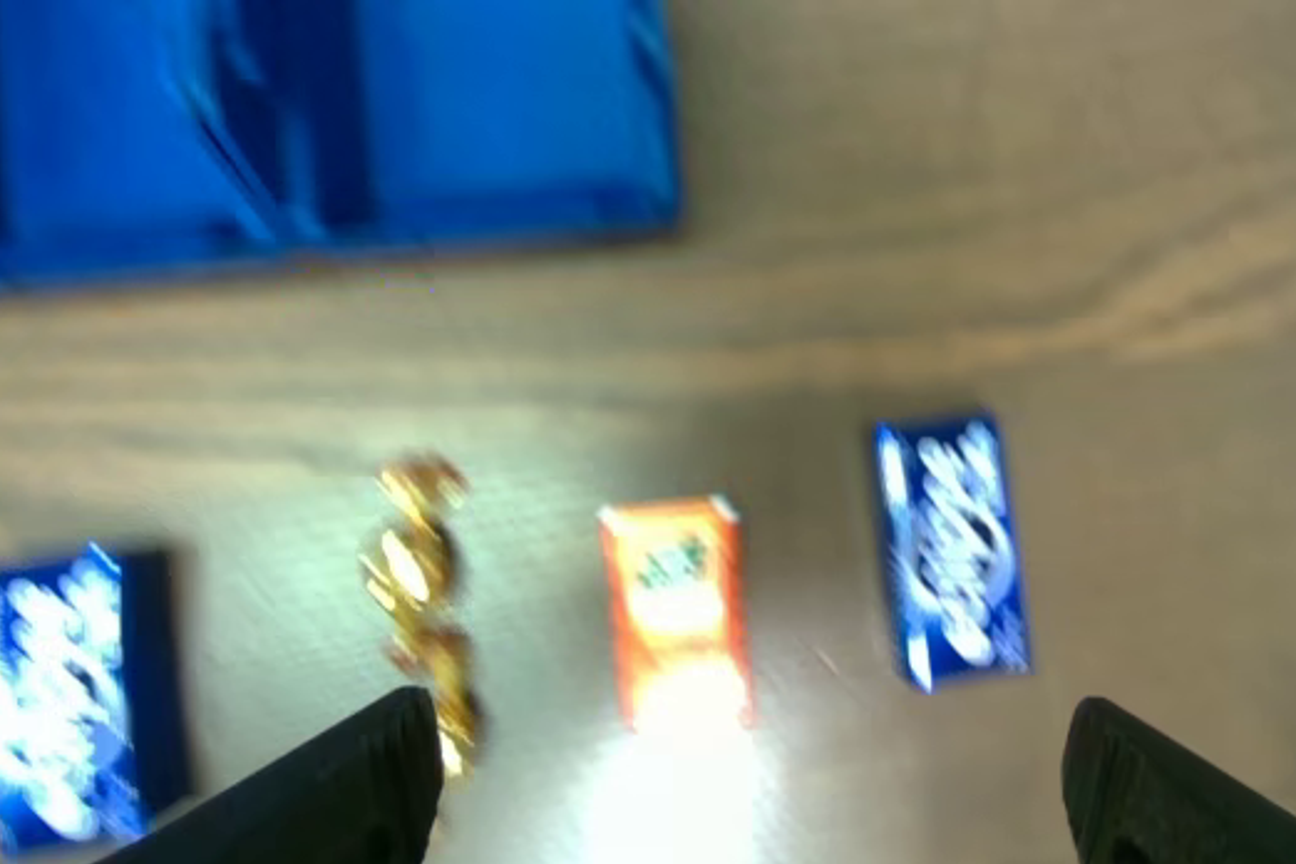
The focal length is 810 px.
from the camera's view, the orange box near [671, 547] is, relative to the blue mint box near [954, 559], on the left.
Which way the blue mint box near [954, 559] moves to reach the blue three-compartment tray near [373, 95], left or right in the image: left.
